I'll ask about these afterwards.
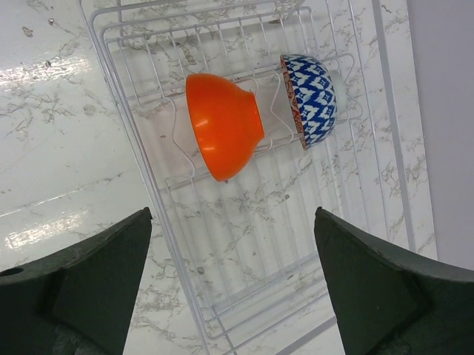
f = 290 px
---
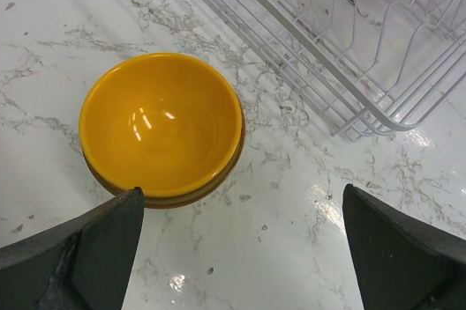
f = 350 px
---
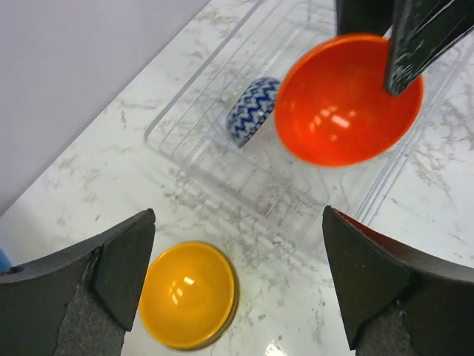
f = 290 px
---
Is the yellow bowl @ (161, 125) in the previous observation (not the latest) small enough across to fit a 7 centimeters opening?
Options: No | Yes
No
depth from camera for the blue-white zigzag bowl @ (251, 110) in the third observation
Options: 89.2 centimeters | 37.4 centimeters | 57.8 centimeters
37.4 centimeters
